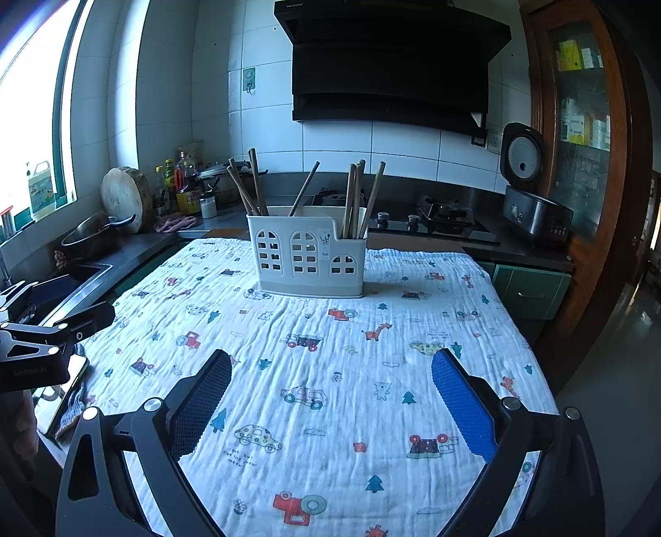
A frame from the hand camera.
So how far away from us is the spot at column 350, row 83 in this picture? It's about 33.0 inches away.
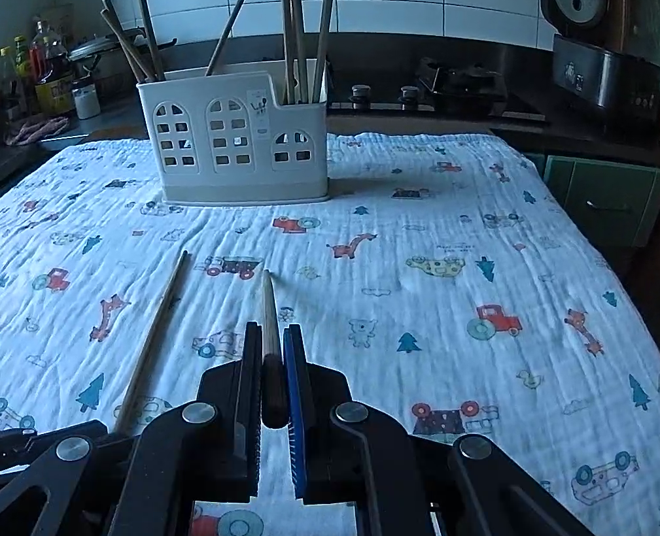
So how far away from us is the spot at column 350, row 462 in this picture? It's about 2.8 inches away.
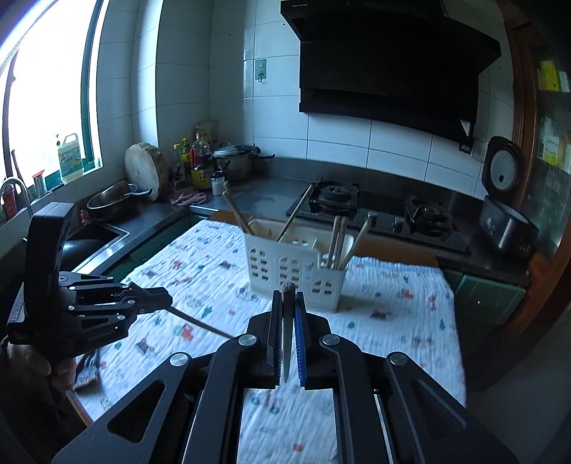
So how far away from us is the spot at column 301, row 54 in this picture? It's about 29.8 inches away.
